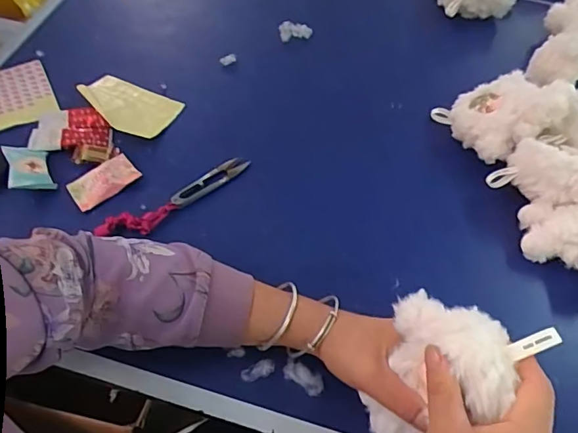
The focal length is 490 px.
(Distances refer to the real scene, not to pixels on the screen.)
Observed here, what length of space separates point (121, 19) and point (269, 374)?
55.2 centimetres

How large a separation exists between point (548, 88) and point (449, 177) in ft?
0.498

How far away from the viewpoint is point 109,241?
435 millimetres

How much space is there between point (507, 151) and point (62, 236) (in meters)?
0.483

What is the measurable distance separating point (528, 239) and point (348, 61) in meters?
0.348

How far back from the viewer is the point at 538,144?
53.8 centimetres

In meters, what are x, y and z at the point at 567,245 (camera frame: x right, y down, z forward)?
(0.289, 0.030, 0.509)

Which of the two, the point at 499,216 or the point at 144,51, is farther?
the point at 144,51

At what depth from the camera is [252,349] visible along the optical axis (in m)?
0.452

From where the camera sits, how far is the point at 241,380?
0.444 metres

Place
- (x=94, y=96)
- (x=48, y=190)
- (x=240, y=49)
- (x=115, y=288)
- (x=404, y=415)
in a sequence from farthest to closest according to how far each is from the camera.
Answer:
1. (x=240, y=49)
2. (x=94, y=96)
3. (x=48, y=190)
4. (x=115, y=288)
5. (x=404, y=415)

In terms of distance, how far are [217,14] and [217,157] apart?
0.835 feet

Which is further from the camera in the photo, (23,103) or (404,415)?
(23,103)

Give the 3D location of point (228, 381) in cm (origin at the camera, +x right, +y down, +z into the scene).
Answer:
(-5.5, 14.9, 44.3)

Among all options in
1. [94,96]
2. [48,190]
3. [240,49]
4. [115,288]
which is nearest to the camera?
[115,288]

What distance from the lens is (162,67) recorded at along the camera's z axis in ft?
2.174

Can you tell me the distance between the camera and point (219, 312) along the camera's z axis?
432 mm

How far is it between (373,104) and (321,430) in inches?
16.30

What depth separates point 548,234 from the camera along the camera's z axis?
1.705 ft

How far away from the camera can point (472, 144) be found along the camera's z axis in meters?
0.586

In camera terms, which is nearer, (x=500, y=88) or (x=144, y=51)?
(x=500, y=88)

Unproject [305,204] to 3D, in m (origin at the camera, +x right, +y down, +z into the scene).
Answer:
(0.019, -0.014, 0.564)

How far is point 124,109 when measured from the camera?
59.9 centimetres
